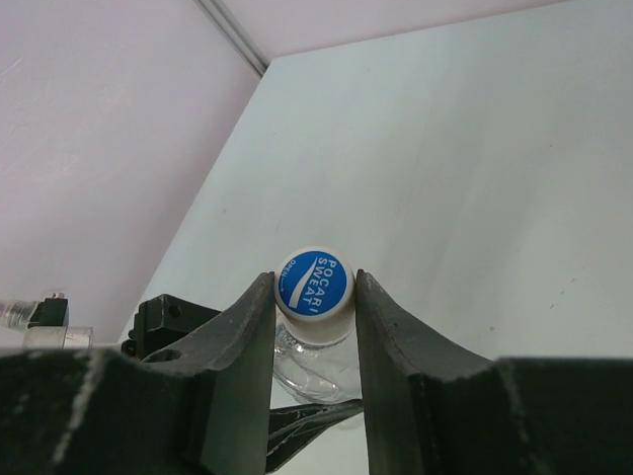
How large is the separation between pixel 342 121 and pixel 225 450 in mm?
621

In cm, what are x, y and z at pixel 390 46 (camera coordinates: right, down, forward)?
(12.6, -32.7, 67.2)

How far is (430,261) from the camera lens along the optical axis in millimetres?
449

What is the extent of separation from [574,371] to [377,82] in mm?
671

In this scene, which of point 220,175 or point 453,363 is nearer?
point 453,363

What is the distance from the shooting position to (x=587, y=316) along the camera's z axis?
34.4cm

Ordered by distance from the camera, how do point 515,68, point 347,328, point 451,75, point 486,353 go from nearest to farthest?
point 347,328, point 486,353, point 515,68, point 451,75

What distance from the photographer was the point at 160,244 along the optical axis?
0.789m

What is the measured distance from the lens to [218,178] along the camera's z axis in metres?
0.761

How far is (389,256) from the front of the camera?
48.0cm

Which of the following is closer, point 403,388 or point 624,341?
point 403,388

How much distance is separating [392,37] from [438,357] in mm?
718

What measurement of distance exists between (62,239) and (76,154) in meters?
0.143

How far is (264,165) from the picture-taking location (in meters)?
0.700

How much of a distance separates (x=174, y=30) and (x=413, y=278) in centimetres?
64.7

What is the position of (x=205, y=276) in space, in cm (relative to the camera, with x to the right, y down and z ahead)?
(-18.1, 6.4, 64.5)

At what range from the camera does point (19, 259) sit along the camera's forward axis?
24.10 inches

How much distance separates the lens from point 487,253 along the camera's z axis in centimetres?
41.8

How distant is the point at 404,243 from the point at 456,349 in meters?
0.406

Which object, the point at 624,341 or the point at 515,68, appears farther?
the point at 515,68

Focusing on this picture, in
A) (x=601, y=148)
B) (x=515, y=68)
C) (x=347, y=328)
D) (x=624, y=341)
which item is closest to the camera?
(x=347, y=328)

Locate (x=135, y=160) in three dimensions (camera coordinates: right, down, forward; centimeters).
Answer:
(-33.3, -14.1, 72.6)

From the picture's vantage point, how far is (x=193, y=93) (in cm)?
79.5
